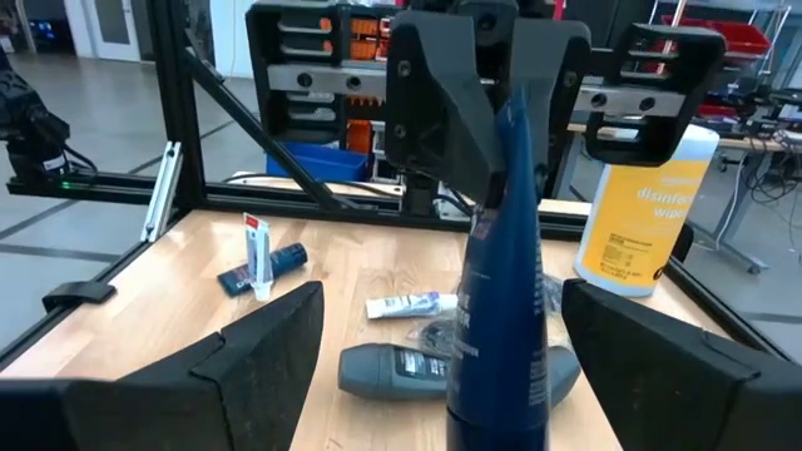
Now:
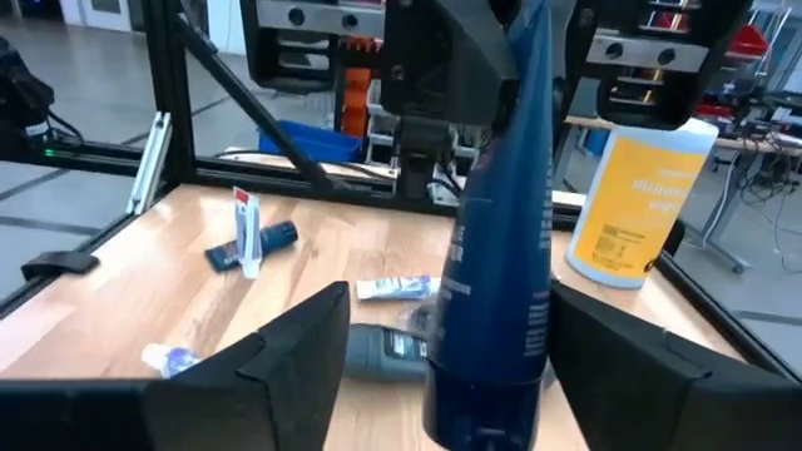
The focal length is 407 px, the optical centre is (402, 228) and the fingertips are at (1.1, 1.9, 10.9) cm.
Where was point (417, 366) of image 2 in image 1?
[429, 384]
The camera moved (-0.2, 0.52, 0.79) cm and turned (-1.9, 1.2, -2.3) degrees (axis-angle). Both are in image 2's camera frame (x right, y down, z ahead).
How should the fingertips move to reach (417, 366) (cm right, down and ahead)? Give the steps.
Match in image 1: (429, 384)
Lens distortion: small
With the camera's turn undone = (429, 384) rotated by (1.9, -1.2, 2.3) degrees = (414, 369)
Parallax in x = 414 − 417 = -3 px, too small to triangulate
Depth by eye ≈ 33.2 cm
Right of the camera = (x − centre x) × depth / focal length = (417 − 402) × 33.2 / 407 = 1.2 cm
Down from the camera = (y − centre y) × depth / focal length = (366 − 228) × 33.2 / 407 = 11.3 cm
From the fingertips = (right, down, depth) − fingertips = (1.2, 11.3, 33.2) − (1.1, 1.9, 10.9) = (0.1, 9.4, 22.3) cm
Would the fingertips close on that exact spot? no
